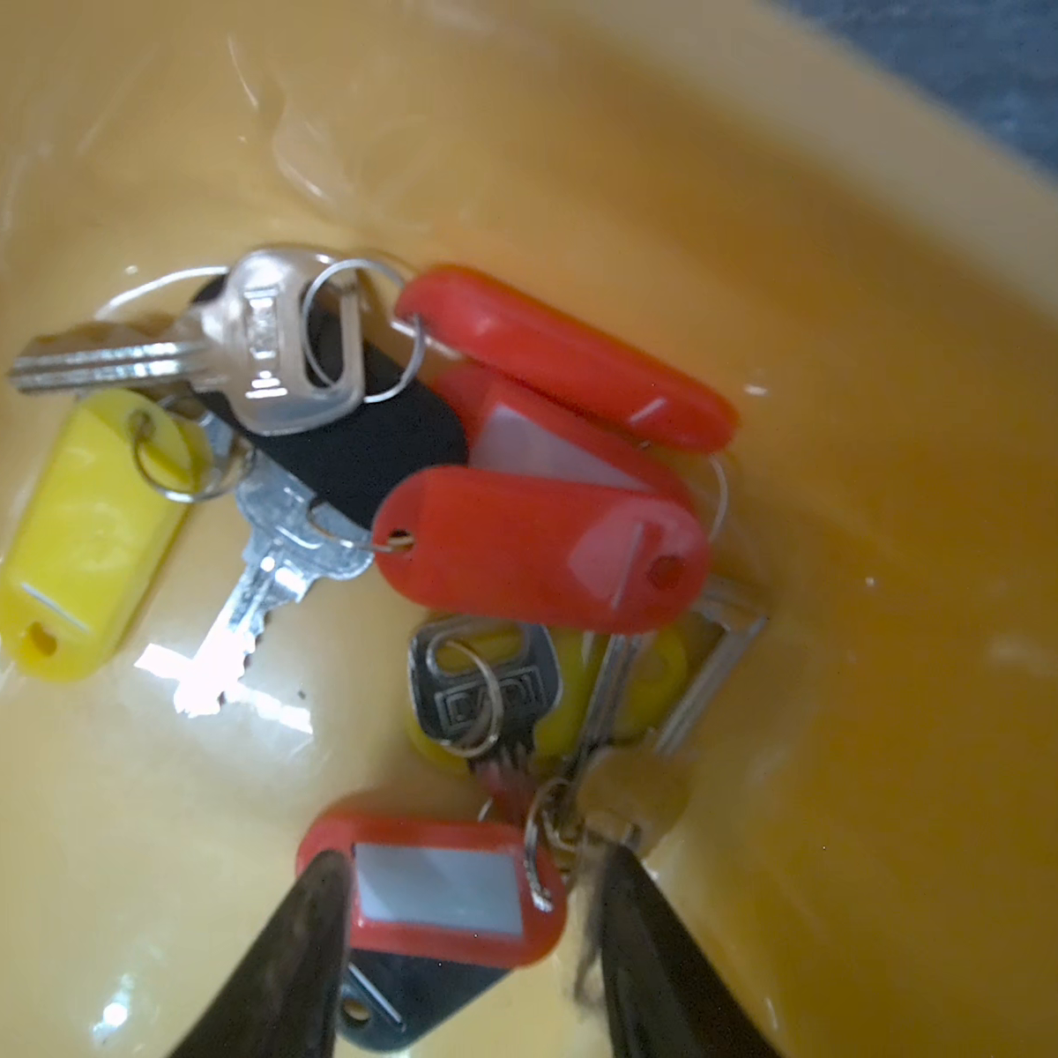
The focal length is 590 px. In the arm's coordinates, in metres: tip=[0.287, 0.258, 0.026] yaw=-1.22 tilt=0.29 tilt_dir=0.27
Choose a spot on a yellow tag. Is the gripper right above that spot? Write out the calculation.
Yellow tag: at (94, 534)
Spot straight below the gripper: (477, 864)
Error right in the image ≈ -0.059 m
Error up in the image ≈ 0.048 m
Image right, in the arm's axes = (cos(yaw), sin(yaw)) = (cos(-1.22), sin(-1.22)) = (0.344, -0.939)
Image up, in the arm's axes = (-sin(yaw), cos(yaw)) = (0.939, 0.344)
Move = error right × image right + error up × image up = -0.059 × (0.344, -0.939) + 0.048 × (0.939, 0.344) = (0.025, 0.072) m
Goal = tip + move = (0.287, 0.258) + (0.025, 0.072) = (0.312, 0.330) m
Length of the move = √(0.025² + 0.072²) = 0.076 m
Lined up (within 0.02 m)? 0.076 ≥ 0.02, so no
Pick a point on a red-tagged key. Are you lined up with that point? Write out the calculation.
Red-tagged key: at (476, 314)
Spot straight below the gripper: (477, 864)
Error right in the image ≈ 0.000 m
Error up in the image ≈ 0.079 m
Image right, in the arm's axes = (cos(yaw), sin(yaw)) = (cos(-1.22), sin(-1.22)) = (0.344, -0.939)
Image up, in the arm's axes = (-sin(yaw), cos(yaw)) = (0.939, 0.344)
Move = error right × image right + error up × image up = 0.000 × (0.344, -0.939) + 0.079 × (0.939, 0.344) = (0.074, 0.027) m
Goal = tip + move = (0.287, 0.258) + (0.074, 0.027) = (0.361, 0.285) m
Length of the move = √(0.074² + 0.027²) = 0.079 m
Lined up (within 0.02 m)? 0.079 ≥ 0.02, so no
